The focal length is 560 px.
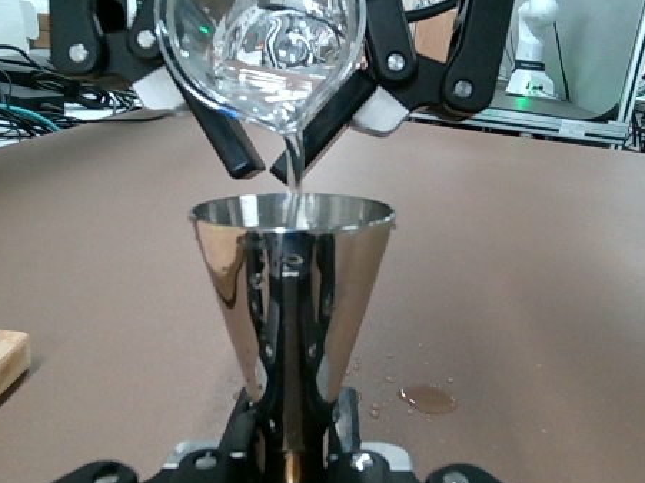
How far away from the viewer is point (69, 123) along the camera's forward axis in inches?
32.80

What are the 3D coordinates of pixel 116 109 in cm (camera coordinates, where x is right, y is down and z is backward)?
(-37.7, -24.3, -100.6)

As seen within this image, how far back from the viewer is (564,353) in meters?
0.342

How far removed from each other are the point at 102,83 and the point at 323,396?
0.128m

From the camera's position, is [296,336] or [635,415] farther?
[635,415]

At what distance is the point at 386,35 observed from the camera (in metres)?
0.169

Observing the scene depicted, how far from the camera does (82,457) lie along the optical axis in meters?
0.227

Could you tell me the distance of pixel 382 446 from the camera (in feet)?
0.767

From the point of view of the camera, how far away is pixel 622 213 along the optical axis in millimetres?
678

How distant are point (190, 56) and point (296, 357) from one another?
84mm

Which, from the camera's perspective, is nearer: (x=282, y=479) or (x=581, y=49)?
(x=282, y=479)

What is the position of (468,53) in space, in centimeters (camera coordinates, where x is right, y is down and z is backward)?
(4.7, -6.0, -17.3)

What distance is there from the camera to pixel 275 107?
0.480ft

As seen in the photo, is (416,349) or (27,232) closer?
(416,349)

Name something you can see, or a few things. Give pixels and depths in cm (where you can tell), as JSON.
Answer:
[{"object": "steel jigger", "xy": [292, 276], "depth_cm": 11.3}, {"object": "glass beaker", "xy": [259, 39]}]

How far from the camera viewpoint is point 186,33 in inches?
5.72

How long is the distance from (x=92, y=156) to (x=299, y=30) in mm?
594

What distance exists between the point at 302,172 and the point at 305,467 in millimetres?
80
